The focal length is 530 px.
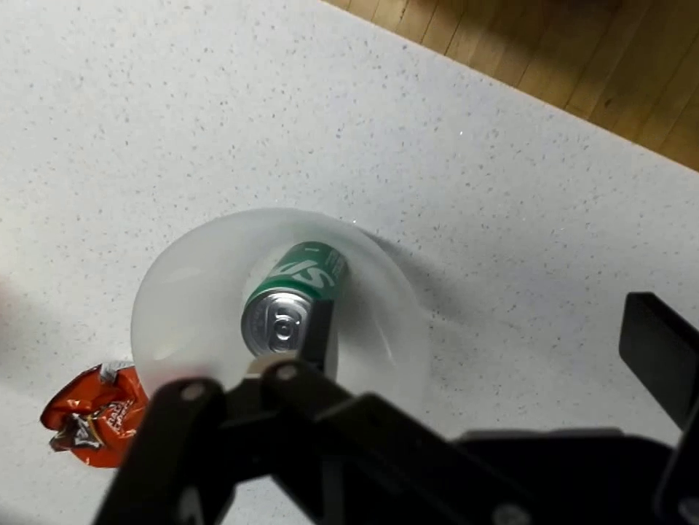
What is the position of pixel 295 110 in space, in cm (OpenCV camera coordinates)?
(-3.9, -11.1, 39.2)

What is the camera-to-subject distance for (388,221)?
0.41 meters

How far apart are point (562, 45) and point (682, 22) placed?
0.836ft

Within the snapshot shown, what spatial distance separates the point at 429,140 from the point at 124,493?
13.40 inches

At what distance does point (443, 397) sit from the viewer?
1.485ft

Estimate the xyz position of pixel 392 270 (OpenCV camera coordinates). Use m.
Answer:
(0.034, 0.006, 0.422)

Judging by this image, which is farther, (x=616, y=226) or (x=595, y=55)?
(x=595, y=55)

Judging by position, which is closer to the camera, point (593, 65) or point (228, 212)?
point (228, 212)

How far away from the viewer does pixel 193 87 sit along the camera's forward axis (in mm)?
397

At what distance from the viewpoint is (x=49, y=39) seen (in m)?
0.40

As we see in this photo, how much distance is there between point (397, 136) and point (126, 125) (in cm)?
20.5

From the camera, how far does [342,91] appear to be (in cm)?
38.4

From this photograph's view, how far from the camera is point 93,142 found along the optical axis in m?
0.42

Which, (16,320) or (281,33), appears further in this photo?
(16,320)

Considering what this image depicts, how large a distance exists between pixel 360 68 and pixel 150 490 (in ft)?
1.12

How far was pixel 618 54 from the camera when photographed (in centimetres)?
115.3

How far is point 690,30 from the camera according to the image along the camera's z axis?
44.21 inches

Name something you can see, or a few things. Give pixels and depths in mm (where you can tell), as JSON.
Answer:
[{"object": "can", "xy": [299, 281]}, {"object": "bowl", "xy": [190, 300], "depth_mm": 430}]
